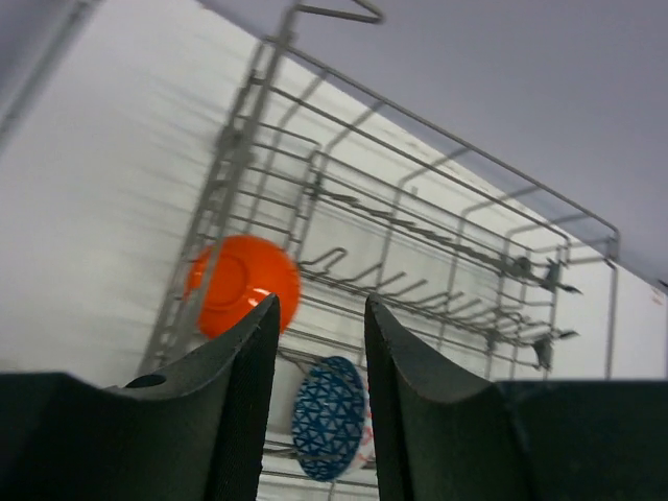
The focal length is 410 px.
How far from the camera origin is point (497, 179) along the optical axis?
2.129 ft

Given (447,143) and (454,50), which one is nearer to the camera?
(454,50)

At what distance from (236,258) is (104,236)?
0.529 ft

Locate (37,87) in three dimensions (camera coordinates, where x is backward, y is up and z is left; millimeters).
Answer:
(-400, 166, 302)

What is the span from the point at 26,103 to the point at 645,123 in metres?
0.67

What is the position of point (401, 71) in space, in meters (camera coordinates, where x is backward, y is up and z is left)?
(-0.500, 0.225, -0.075)

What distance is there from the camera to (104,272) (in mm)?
402

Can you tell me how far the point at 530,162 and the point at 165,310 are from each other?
531 millimetres

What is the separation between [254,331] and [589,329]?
0.79 metres

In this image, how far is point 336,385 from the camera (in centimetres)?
43.8

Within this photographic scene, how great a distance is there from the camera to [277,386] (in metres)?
0.46

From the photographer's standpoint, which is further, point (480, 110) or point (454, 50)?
point (480, 110)

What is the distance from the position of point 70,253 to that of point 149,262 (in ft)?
0.23

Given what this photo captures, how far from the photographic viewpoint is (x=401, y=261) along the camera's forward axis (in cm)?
56.2

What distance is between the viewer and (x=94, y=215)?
0.41m

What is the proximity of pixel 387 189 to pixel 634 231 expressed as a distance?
1.508 feet

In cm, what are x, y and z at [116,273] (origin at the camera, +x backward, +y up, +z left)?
(-40.7, -2.0, 22.6)

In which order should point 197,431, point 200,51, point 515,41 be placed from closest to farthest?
point 197,431
point 515,41
point 200,51

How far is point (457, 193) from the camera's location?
626 mm

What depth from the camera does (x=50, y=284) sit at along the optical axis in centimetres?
38.0

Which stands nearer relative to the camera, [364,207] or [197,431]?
[197,431]

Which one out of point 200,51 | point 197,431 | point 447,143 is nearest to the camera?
point 197,431

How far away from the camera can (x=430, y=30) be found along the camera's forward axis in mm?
439
